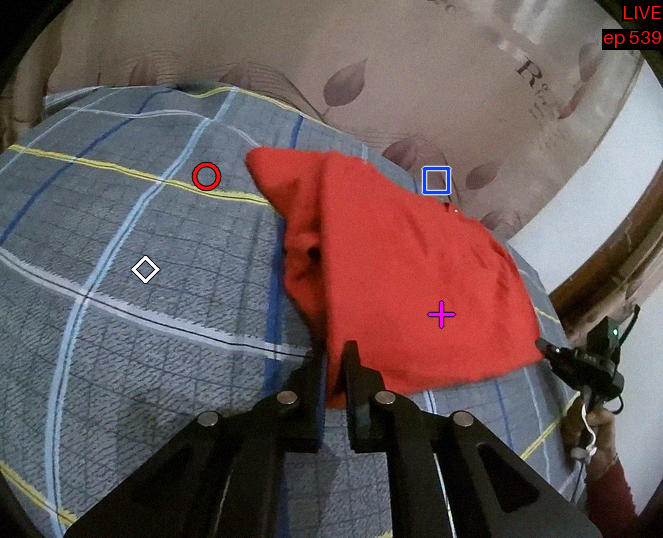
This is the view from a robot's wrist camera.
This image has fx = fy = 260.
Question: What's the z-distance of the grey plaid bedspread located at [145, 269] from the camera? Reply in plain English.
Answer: 11.3 cm.

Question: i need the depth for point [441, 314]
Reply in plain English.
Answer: The depth is 17.8 cm.

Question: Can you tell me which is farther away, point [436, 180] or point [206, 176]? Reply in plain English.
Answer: Looks like point [436, 180].

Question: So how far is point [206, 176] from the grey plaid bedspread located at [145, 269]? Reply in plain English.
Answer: They're about 9.9 cm apart.

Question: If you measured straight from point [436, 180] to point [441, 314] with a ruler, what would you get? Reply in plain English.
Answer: About 33.0 cm apart.

